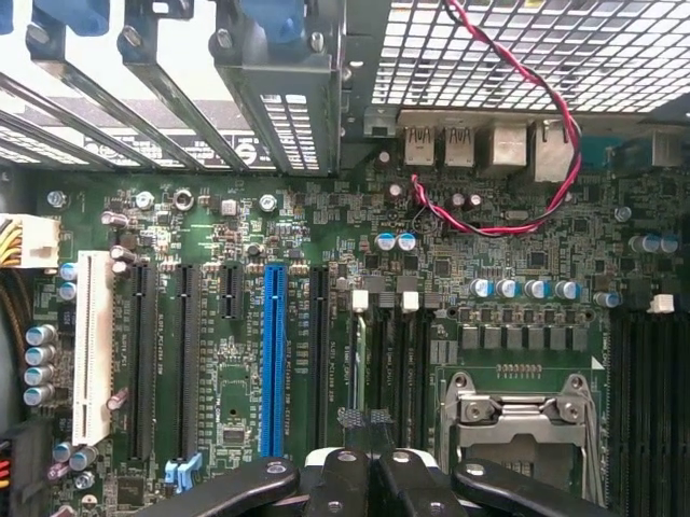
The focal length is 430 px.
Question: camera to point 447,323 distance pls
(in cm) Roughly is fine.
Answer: 20 centimetres

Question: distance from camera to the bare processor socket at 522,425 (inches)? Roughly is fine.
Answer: 8 inches

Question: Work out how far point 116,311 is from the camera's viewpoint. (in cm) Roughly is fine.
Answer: 20 centimetres

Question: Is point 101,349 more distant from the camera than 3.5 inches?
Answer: Yep

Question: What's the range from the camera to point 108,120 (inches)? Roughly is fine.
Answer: 5 inches

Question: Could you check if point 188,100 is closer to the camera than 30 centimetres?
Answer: Yep

